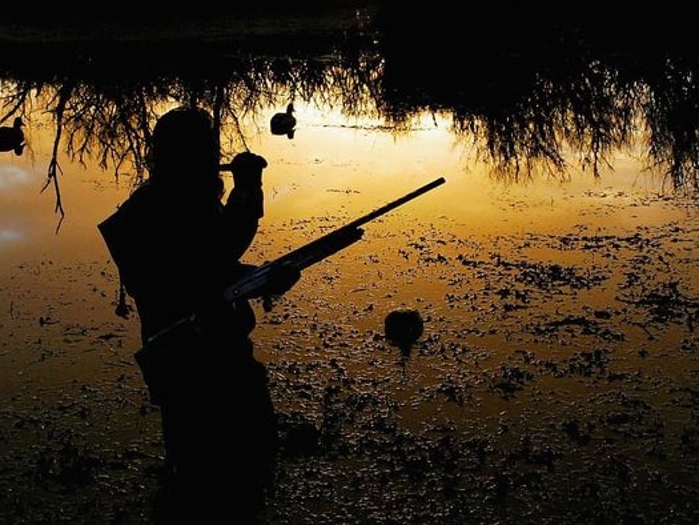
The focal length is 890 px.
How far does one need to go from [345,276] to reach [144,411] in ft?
8.74

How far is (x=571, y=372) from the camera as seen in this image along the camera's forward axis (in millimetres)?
5575

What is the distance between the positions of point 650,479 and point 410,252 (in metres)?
3.99

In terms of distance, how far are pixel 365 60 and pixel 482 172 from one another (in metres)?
8.63

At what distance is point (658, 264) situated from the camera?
24.8 feet

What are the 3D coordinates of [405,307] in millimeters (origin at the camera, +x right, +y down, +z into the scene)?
(425, 339, 6794)

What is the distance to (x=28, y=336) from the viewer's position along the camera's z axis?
21.3ft

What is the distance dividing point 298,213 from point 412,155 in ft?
9.43

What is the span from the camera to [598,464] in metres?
4.49

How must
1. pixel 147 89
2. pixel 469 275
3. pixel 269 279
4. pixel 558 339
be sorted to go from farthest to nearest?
pixel 147 89 → pixel 469 275 → pixel 558 339 → pixel 269 279

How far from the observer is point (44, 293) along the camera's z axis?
738cm

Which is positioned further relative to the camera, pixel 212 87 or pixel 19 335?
pixel 212 87

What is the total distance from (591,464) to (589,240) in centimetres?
408

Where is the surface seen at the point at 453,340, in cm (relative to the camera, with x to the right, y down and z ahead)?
(71, 54, 615)

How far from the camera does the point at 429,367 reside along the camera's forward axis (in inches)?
225

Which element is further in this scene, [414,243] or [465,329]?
[414,243]

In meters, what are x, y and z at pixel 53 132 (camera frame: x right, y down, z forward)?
(-4.74, -2.08, 14.40)

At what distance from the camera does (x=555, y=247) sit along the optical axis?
26.6 feet

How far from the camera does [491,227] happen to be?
28.8 feet

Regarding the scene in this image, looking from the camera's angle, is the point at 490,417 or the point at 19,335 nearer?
the point at 490,417

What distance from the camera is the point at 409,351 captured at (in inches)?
234

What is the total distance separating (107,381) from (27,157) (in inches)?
317

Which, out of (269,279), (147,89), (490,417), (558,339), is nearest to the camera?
(269,279)
